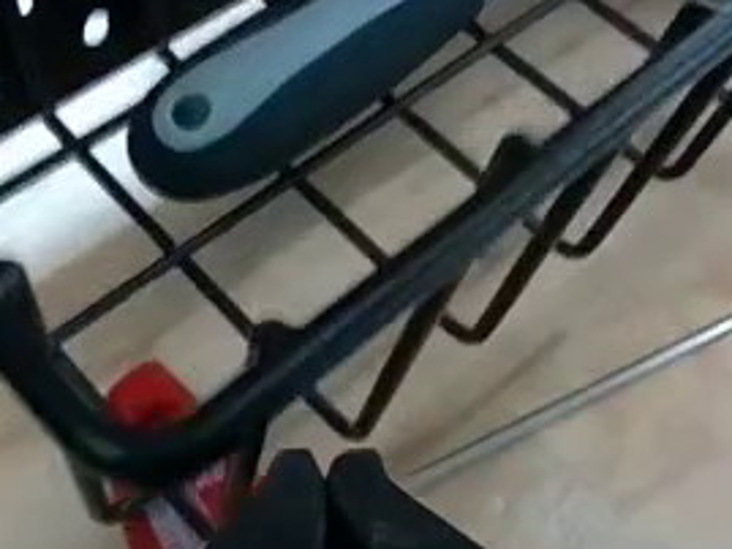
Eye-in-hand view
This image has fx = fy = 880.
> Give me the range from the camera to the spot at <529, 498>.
It's roughly 0.152 m from the lens.
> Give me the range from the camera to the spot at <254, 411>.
It's roughly 0.074 m from the lens.
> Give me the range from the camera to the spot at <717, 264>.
It's roughly 0.186 m from the lens.
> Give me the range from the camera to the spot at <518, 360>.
It's roughly 0.168 m from the lens.
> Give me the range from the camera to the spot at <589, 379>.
It's roughly 0.168 m from the lens.
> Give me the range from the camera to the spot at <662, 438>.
It's roughly 0.162 m from the lens.
